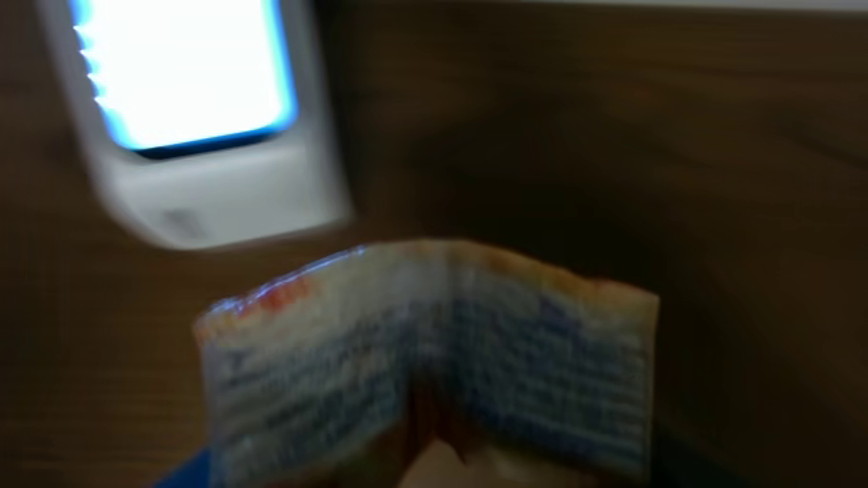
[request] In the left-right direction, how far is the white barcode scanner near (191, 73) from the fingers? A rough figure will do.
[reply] From here, 10 centimetres to the left.
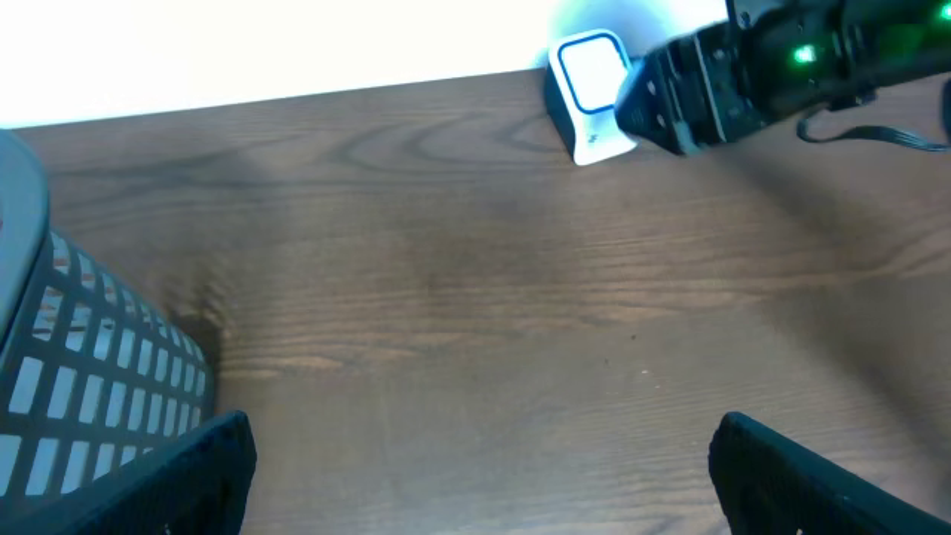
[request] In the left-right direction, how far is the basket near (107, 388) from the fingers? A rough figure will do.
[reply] From here, 22 centimetres to the left.
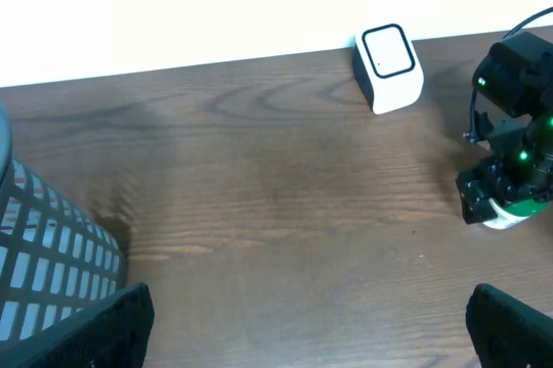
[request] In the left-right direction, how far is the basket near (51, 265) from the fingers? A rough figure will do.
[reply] From here, 22 centimetres to the left.
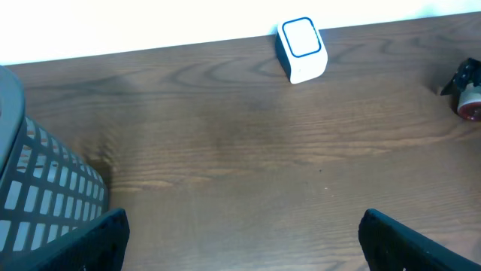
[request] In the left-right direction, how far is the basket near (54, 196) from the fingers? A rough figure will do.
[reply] From here, 22 centimetres to the left.
